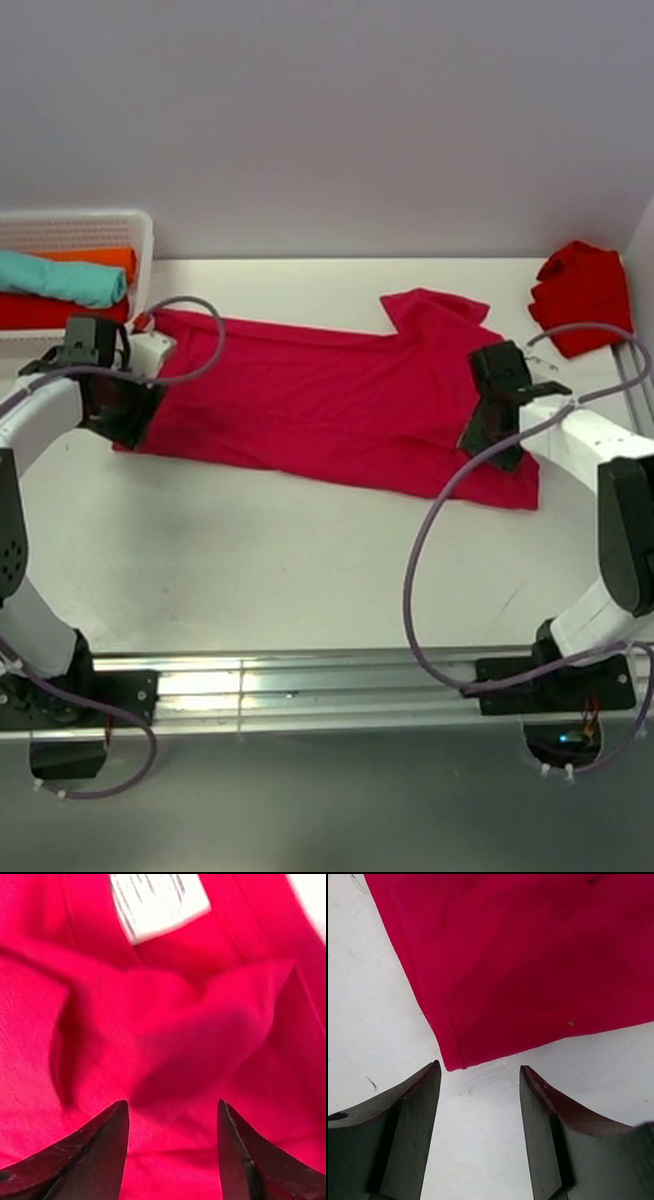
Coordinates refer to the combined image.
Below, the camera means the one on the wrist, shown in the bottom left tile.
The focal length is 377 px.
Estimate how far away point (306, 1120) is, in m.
0.151
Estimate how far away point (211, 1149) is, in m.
0.171
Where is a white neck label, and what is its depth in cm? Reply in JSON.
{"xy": [158, 890], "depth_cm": 13.5}
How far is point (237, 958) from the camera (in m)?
0.144
